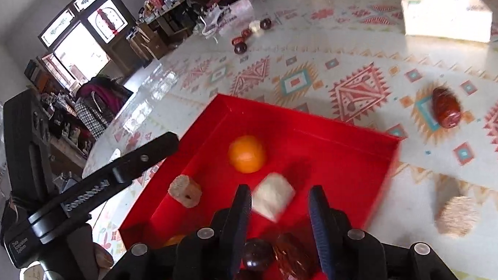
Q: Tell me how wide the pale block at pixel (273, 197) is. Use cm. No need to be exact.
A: 3 centimeters
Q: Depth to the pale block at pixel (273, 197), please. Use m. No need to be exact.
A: 0.18 meters
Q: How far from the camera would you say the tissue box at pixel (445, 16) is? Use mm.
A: 206 millimeters
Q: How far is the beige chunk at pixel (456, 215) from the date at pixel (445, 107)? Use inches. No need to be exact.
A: 4 inches
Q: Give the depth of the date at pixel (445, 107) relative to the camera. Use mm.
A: 155 millimeters
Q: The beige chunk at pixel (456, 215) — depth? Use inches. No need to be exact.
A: 4 inches
